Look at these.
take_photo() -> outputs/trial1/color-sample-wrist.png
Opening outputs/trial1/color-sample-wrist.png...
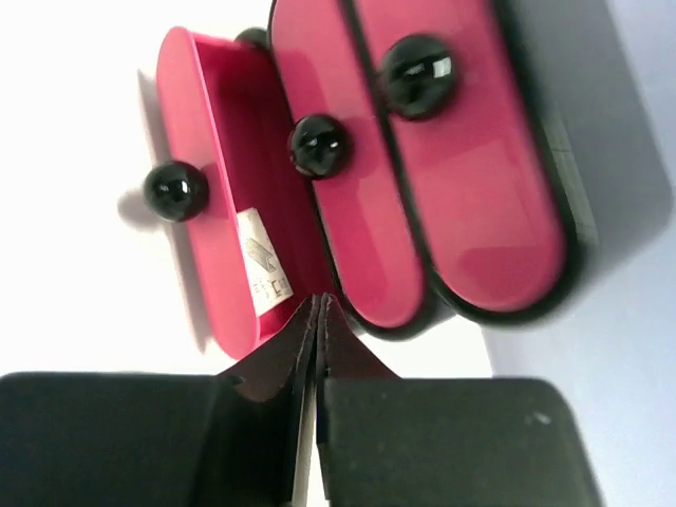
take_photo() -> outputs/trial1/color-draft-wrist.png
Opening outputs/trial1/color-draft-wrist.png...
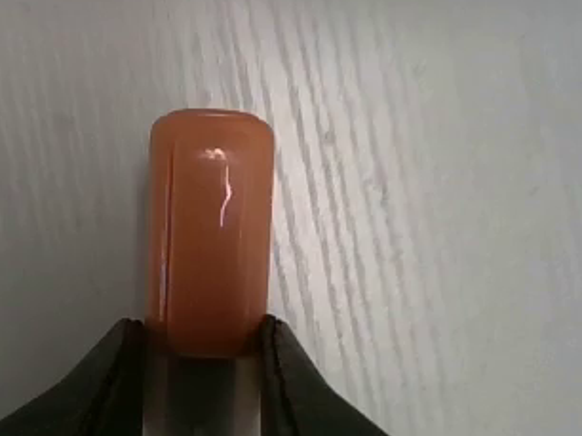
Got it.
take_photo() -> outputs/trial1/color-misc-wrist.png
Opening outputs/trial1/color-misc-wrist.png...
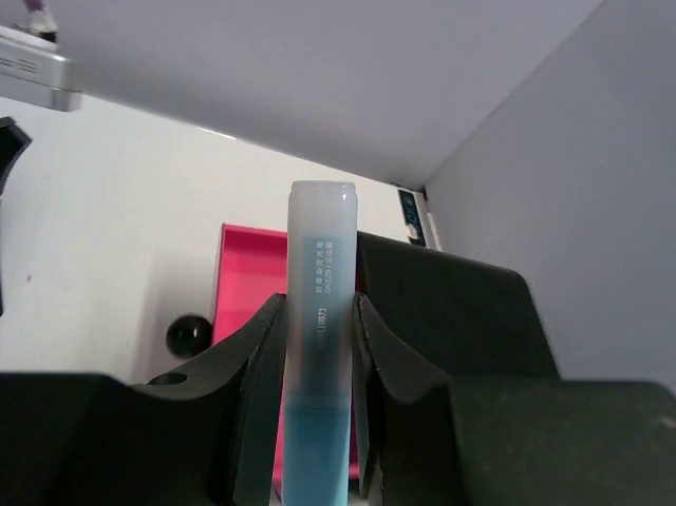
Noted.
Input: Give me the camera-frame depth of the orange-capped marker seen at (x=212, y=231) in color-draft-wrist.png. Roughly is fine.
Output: About 148 millimetres
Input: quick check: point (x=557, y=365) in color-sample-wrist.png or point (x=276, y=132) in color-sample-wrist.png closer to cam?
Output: Point (x=276, y=132) in color-sample-wrist.png
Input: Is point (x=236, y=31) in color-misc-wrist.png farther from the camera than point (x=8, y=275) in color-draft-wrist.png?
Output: Yep
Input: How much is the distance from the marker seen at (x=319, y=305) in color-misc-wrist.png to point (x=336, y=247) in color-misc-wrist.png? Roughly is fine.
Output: About 20 millimetres
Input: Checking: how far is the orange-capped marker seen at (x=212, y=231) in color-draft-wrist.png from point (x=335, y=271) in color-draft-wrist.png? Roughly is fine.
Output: About 49 millimetres
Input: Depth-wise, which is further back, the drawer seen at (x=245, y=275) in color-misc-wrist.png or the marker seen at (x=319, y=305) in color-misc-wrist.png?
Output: The drawer
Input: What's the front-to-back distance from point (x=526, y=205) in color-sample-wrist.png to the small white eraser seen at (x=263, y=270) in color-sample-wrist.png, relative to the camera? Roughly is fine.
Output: About 92 millimetres
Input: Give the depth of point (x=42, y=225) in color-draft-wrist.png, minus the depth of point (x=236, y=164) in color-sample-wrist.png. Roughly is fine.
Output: -76 millimetres
